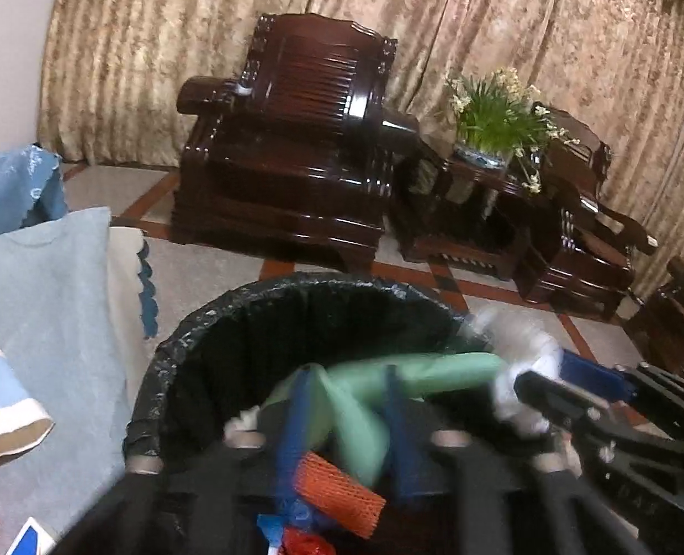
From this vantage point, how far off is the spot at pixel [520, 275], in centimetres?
154.9 centimetres.
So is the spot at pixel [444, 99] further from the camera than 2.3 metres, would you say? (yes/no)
No.
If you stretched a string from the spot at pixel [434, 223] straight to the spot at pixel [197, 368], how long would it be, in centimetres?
132.3 centimetres.
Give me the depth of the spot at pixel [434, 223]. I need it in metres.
1.416 metres.
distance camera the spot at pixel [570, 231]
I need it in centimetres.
132.0 centimetres.
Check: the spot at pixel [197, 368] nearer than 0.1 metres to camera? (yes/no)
No.
